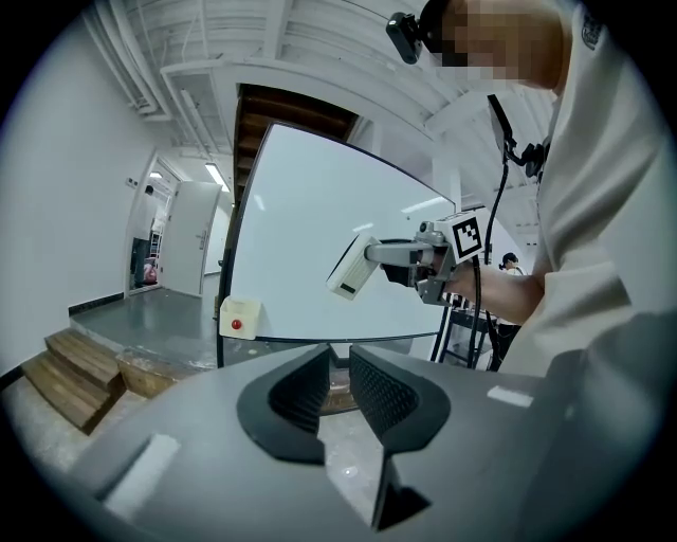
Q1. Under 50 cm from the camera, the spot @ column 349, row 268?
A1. Yep

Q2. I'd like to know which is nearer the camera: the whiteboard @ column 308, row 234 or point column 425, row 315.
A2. whiteboard @ column 308, row 234

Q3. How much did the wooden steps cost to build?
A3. The photo gives no way to tell what the steps cost.

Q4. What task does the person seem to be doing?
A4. They seem to be using a hand-held gripper to hold a pale block-like object in front of a whiteboard, perhaps to wipe it.

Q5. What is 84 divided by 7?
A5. 84 divided by 7 is 12.

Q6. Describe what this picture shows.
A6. A fisheye view over a dark gripper's jaws shows a person in a pale top holding another gripper with a light-coloured object near a large whiteboard, with wooden steps and an open door in the background.

